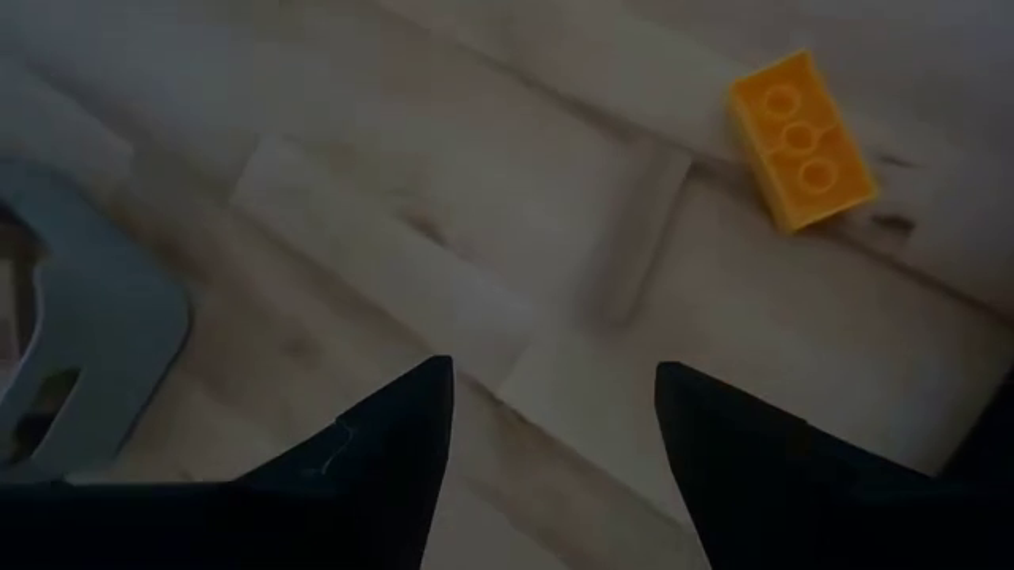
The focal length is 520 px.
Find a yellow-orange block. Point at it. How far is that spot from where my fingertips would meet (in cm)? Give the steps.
Where the fingertips would meet: at (562, 376), depth ~ 10.9 cm
Yellow-orange block: at (811, 171), depth ~ 19.5 cm
Ahead = object depth - fingertip depth = 19.5 - 10.9 = 8.6 cm
Right of the fingertips ~ 10.4 cm
Down from the fingertips ~ -6.3 cm
Total distance = sqrt(ahead**2 + right**2 + down**2) = sqrt(8.6**2 + 10.4**2 + (-6.3)**2) = 14.9 cm
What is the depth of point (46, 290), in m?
0.216
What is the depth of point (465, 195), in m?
0.254
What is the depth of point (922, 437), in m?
0.198
